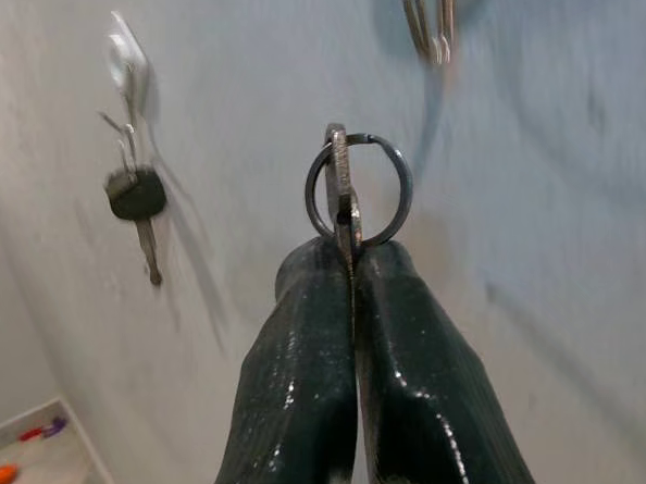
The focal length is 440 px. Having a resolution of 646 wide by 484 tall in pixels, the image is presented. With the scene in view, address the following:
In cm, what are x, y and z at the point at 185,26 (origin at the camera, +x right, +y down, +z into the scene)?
(-6.4, -10.1, 20.1)

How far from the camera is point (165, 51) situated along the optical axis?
223 mm

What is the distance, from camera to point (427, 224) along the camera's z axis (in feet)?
0.433

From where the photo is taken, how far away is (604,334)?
105mm

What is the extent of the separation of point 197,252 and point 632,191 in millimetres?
228

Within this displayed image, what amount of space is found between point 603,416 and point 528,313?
0.099 feet

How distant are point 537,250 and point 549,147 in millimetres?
26

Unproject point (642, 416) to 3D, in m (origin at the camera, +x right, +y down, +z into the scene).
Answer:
(0.076, 0.041, 0.104)

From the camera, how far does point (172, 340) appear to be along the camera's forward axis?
0.355 meters

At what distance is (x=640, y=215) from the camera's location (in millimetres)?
92

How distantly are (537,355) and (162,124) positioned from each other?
0.737 feet

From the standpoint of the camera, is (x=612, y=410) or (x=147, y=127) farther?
(x=147, y=127)

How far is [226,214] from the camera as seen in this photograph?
0.745 ft

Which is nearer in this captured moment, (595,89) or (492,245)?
(595,89)

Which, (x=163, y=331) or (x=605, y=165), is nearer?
(x=605, y=165)

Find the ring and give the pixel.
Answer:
(359, 189)

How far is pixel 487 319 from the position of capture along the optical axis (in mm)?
127

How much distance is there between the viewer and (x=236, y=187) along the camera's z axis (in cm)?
21.1
